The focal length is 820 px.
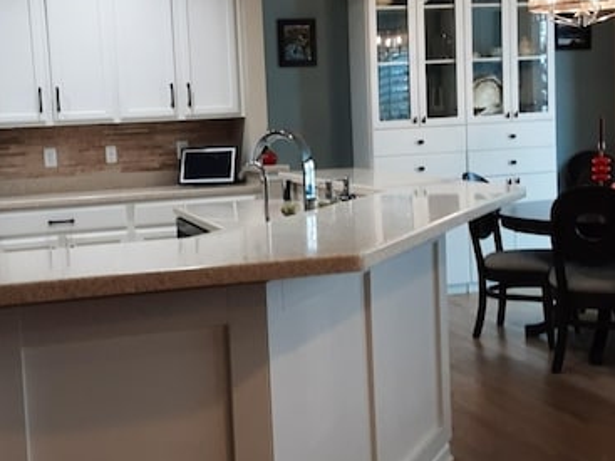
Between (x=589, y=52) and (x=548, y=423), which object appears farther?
(x=589, y=52)

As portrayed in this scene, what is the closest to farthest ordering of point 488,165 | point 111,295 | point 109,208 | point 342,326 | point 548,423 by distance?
point 111,295, point 342,326, point 548,423, point 109,208, point 488,165

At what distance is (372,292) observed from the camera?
2.38 meters

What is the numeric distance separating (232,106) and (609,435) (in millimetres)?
2911

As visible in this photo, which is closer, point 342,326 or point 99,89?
point 342,326

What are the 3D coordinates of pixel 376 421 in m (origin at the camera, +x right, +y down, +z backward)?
(0.20, 0.55, -2.40)

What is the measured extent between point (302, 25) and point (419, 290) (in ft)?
10.2

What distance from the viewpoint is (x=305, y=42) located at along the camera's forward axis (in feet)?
17.9

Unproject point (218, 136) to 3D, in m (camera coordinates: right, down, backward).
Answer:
(-0.59, -0.63, -5.42)

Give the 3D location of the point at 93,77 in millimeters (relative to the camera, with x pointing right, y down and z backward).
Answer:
(-1282, -911, -4784)

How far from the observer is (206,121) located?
5350 mm

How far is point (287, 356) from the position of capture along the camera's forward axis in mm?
1938

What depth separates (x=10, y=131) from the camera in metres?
4.93

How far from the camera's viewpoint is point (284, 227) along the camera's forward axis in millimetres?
2146

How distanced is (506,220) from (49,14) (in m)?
2.83

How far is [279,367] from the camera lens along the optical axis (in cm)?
191

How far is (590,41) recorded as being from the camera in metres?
6.17

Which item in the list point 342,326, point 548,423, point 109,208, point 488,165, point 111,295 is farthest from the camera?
point 488,165

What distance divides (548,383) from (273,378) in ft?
7.59

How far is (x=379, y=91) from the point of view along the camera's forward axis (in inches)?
211

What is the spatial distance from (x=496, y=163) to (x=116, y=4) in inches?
108

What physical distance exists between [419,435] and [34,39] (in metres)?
3.24

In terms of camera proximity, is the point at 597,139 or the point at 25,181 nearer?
the point at 25,181
